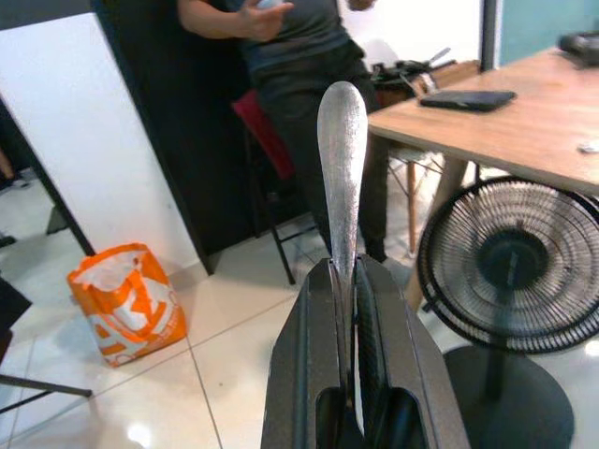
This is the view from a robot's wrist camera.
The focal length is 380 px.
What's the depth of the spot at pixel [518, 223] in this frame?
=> Looking through the camera, the spot at pixel [518, 223] is about 24.6 in away.
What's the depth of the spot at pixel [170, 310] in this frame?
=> Looking through the camera, the spot at pixel [170, 310] is about 50.0 in away.
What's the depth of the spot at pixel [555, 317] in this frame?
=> Looking through the camera, the spot at pixel [555, 317] is about 23.2 in away.
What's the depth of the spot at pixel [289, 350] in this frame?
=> Looking through the camera, the spot at pixel [289, 350] is about 2.9 in away.
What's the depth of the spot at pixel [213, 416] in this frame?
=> Looking through the camera, the spot at pixel [213, 416] is about 39.8 in away.
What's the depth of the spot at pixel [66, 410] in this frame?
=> Looking through the camera, the spot at pixel [66, 410] is about 46.1 in away.
